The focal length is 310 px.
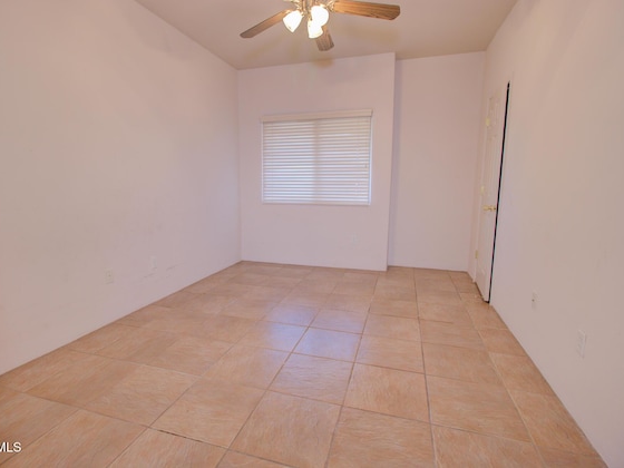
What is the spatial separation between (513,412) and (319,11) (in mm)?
2666

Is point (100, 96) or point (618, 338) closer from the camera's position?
point (618, 338)

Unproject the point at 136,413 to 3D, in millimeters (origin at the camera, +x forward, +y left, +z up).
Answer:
(1586, 915, -936)

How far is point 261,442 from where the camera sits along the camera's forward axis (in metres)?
1.44

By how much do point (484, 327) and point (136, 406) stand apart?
2607 mm

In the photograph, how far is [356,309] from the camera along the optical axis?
3.00 metres

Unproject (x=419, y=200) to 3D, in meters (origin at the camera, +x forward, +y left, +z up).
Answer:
(4.35, -1.47, 0.47)

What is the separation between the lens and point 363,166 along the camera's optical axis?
424 cm

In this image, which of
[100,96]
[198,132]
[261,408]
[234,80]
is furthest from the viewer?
[234,80]

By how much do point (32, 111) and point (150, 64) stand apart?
1269mm

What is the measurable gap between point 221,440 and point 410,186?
12.4 ft

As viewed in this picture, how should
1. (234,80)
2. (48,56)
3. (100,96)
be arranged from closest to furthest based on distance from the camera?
(48,56), (100,96), (234,80)

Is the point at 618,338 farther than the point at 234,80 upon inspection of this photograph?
No

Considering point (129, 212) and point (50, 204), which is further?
point (129, 212)

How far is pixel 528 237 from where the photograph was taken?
2304 millimetres

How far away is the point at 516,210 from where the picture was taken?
2.56 m

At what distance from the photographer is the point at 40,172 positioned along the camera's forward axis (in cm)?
202

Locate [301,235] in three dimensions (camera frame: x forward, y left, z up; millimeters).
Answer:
(4571, 164, -23)

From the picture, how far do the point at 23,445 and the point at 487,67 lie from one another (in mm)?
5074

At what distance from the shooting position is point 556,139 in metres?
1.95

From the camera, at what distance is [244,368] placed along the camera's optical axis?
2013 mm

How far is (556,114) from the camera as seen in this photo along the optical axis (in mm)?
1958

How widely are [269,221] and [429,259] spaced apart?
7.75 feet
